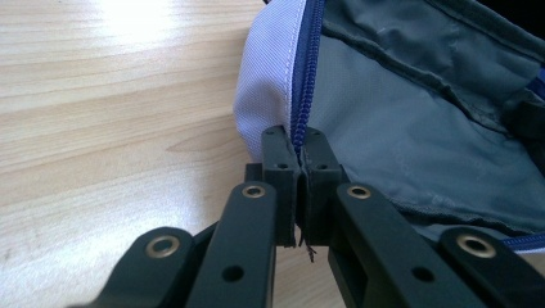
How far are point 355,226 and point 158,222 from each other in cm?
11.8

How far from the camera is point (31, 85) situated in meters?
0.158

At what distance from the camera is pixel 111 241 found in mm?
137

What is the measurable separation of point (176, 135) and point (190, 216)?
52 mm

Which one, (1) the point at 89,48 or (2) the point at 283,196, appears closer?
(2) the point at 283,196

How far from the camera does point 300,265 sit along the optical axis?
16.4 centimetres

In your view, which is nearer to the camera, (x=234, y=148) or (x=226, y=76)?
(x=234, y=148)

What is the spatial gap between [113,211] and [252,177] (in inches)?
3.65

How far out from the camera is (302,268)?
0.164m

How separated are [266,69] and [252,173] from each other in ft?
0.137

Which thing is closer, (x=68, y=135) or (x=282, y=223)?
(x=282, y=223)

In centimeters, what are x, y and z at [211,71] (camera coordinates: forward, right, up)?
(20.8, -4.6, 6.2)

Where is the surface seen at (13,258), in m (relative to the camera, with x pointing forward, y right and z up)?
(0.122, -0.113, -0.046)

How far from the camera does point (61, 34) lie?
0.179 m

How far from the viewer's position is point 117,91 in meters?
0.175

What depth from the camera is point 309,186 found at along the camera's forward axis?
0.083 meters

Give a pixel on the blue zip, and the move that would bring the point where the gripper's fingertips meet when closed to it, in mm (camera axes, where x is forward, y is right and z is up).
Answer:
[300,96], offset (-3, 6, 17)

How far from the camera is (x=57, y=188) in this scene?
139mm
